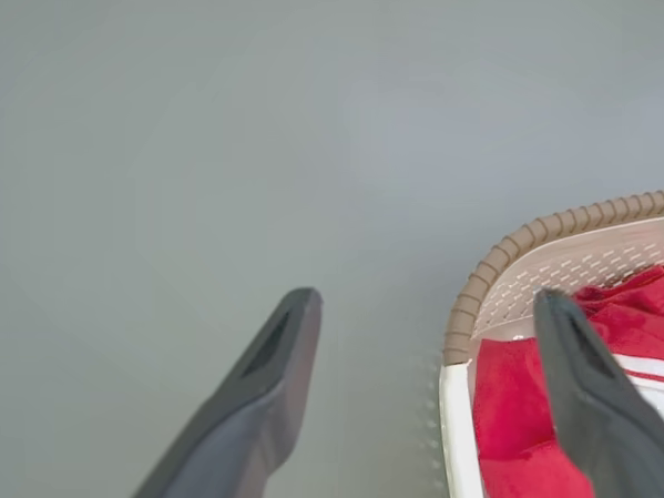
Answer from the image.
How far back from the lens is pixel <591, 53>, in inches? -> 14.7 inches.
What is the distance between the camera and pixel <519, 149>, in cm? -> 35.8 centimetres.
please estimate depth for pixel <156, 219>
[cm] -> 35.5 centimetres.
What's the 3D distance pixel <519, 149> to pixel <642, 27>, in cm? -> 14.3 centimetres.
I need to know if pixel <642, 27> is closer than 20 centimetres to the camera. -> No.
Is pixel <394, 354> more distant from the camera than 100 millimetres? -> Yes.
